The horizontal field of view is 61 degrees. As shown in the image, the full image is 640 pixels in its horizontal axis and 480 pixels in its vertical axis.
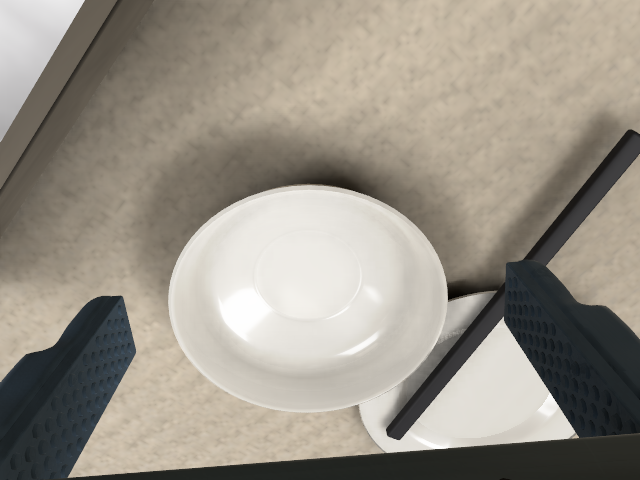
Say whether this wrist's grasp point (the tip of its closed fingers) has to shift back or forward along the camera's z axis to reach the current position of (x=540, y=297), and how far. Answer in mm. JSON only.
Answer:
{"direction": "back", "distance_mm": 27}

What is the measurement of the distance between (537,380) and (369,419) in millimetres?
126

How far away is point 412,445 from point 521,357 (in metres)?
0.11

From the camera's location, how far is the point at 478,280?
0.36 metres

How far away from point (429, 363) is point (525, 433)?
10.6cm

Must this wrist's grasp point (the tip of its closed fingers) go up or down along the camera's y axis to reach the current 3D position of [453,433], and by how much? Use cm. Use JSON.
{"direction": "down", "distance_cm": 13.0}

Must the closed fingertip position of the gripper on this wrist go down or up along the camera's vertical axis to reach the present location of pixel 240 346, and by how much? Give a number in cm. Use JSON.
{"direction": "down", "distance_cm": 5.0}

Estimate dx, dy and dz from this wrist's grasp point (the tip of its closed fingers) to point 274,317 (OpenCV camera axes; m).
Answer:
(-0.029, 0.031, 0.199)

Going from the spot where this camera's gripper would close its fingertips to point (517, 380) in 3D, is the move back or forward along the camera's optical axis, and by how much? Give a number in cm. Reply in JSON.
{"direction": "forward", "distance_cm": 23.9}

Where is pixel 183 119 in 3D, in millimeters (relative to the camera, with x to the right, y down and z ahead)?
(-76, -67, 305)

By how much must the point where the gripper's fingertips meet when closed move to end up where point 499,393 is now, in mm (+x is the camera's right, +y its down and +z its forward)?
(135, 94, 244)

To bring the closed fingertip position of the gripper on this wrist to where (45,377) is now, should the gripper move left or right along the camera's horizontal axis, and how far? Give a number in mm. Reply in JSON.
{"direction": "left", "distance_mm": 59}

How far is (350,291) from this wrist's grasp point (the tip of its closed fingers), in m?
0.20

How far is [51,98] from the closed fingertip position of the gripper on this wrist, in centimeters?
12.5

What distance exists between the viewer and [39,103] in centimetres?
18.6

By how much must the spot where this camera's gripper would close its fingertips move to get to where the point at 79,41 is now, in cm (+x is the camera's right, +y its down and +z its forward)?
(-7.8, -8.5, 1.7)

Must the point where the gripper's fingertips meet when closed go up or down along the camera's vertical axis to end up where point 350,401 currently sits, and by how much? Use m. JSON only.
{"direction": "down", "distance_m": 0.084}

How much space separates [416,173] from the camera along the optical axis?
325 millimetres

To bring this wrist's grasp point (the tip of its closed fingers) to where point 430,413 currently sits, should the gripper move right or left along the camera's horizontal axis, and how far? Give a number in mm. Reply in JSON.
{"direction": "right", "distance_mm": 85}

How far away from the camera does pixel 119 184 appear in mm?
322
